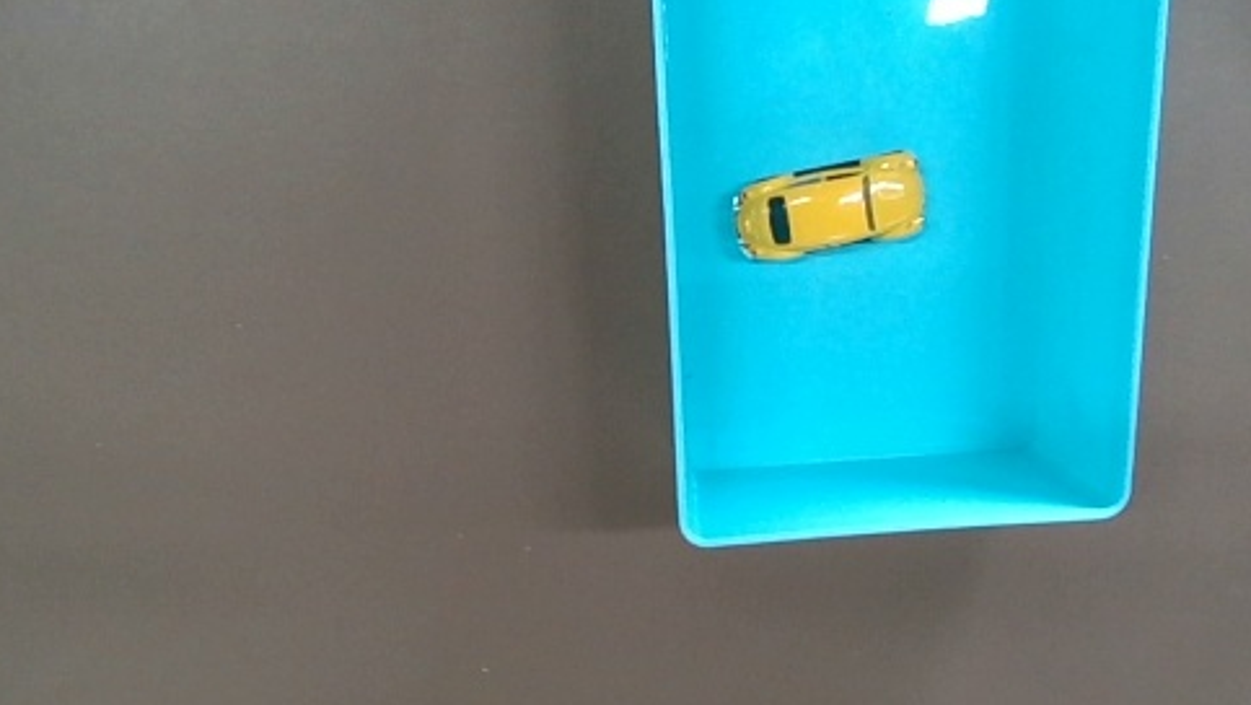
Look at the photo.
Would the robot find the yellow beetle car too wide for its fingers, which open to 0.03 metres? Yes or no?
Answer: yes
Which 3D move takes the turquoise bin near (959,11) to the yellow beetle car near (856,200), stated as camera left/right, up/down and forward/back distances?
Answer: left by 0.06 metres / down by 0.11 metres / back by 0.01 metres
